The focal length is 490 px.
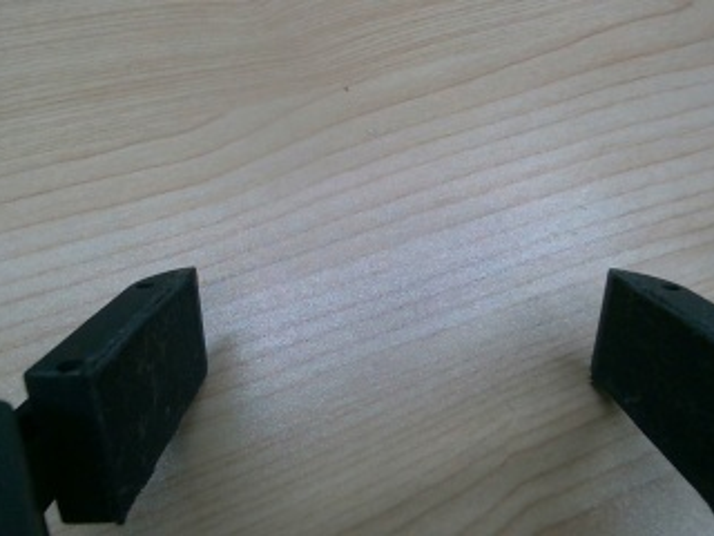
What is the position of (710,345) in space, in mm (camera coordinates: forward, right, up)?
(62, 45, -10)

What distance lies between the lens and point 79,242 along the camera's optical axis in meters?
0.115

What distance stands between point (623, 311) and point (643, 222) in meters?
0.050

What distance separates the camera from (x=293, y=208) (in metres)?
0.120

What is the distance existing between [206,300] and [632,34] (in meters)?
0.153

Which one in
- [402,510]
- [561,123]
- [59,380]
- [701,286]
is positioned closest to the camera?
[59,380]

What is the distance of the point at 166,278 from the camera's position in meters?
0.081

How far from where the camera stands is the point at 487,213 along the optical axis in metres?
0.120

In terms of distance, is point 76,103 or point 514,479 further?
point 76,103

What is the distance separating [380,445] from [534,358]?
3.7 centimetres

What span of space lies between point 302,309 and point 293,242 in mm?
17

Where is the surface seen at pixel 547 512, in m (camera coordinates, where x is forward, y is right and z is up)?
(0.089, 0.035, -0.045)

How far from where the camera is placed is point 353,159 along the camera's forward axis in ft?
0.418

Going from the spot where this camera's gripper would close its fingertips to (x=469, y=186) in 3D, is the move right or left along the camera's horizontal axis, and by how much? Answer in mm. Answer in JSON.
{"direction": "right", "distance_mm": 20}

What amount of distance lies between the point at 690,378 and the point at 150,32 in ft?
0.544

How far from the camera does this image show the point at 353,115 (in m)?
0.135

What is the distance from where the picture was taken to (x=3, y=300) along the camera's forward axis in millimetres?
107

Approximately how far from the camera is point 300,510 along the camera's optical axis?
0.290ft

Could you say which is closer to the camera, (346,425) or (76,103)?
(346,425)

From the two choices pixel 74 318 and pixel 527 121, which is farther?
pixel 527 121

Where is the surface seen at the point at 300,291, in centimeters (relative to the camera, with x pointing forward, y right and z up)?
(10.9, -1.3, -0.5)

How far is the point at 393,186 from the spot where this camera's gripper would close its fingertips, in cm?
3.0

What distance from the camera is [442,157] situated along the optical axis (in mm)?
128

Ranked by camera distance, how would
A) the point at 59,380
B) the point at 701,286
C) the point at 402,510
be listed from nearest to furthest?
the point at 59,380, the point at 402,510, the point at 701,286

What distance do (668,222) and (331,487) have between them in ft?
0.332

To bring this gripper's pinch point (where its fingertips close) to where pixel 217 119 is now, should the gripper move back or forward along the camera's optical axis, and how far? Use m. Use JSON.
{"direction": "forward", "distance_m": 0.020}

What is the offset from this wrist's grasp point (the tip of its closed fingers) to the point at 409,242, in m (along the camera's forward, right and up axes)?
(0.002, 0.004, 0.014)
